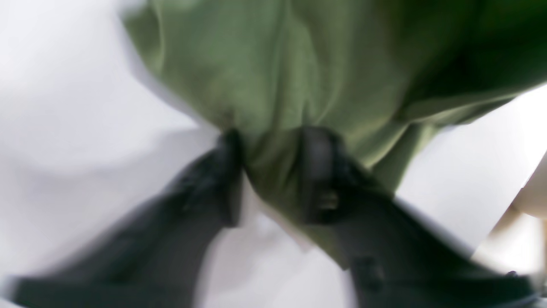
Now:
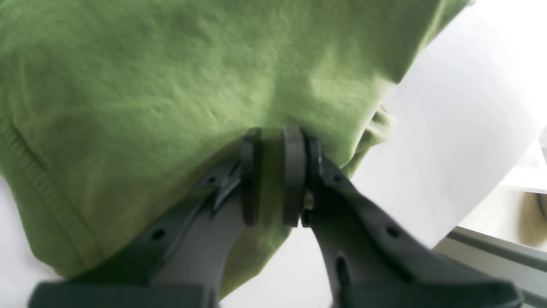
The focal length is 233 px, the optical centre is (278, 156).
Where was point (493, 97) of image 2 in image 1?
[489, 150]
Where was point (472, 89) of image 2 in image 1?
[470, 144]
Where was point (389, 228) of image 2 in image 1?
on the gripper
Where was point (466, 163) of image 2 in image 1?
[463, 219]
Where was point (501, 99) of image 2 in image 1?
[496, 151]
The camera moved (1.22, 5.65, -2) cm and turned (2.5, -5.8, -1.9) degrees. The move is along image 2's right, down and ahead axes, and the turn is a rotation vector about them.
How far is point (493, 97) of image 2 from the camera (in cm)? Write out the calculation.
Same point in image 1: (489, 150)
Lens distortion: small
With the camera's turn undone = (489, 150) rotated by (-2.5, 5.8, 1.9) degrees = (536, 168)
Parallax in y = 168 − 97 = 71 px
Pixels from centre = 168 − 156 = 12 px
Depth = (focal length × move down − pixels from centre × move ahead) / parallax = (233 × 5.65 − 12 × (-2)) / 71 = (1316.45 − (-24)) / 71 = 1340.45 / 71 = 18.9 cm
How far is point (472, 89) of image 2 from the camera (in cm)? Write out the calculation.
Same point in image 1: (470, 144)
Lens distortion: small
With the camera's turn undone = (470, 144) rotated by (-2.5, 5.8, 1.9) degrees = (513, 161)
Parallax in y = 161 − 89 = 72 px
Pixels from centre = 161 − 156 = 5 px
Depth = (focal length × move down − pixels from centre × move ahead) / parallax = (233 × 5.65 − 5 × (-2)) / 72 = (1316.45 − (-10)) / 72 = 1326.45 / 72 = 18.4 cm
